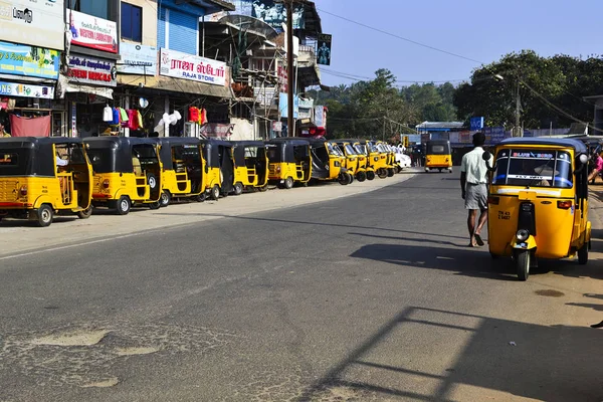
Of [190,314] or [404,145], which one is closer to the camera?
[190,314]

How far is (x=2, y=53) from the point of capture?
2164cm

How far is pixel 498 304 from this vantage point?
27.4 ft

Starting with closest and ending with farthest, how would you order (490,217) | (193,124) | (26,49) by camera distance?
(490,217)
(26,49)
(193,124)

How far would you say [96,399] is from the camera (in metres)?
4.95

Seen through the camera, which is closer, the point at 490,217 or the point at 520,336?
the point at 520,336

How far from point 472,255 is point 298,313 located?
527 centimetres

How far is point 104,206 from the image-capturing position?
1948 centimetres

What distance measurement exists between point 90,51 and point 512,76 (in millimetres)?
55960

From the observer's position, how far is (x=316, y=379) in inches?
215

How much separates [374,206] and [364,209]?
1234 mm

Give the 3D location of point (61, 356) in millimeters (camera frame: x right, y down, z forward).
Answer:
(-2036, 1319, 5949)

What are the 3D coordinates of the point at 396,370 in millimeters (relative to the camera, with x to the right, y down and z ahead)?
(782, 1394, 5766)

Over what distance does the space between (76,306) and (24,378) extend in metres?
2.49

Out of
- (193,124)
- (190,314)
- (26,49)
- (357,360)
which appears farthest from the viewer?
(193,124)

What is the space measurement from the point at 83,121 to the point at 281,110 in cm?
2305

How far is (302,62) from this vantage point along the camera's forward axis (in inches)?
2458

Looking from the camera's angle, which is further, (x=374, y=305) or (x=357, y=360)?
(x=374, y=305)

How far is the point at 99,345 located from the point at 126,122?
23.3 meters

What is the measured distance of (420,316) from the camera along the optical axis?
7637 millimetres

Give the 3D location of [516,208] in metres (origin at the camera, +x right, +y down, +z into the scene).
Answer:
(3.03, 0.11, 9.90)

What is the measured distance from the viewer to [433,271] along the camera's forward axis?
34.3 ft

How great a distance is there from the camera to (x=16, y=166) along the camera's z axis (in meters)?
16.1
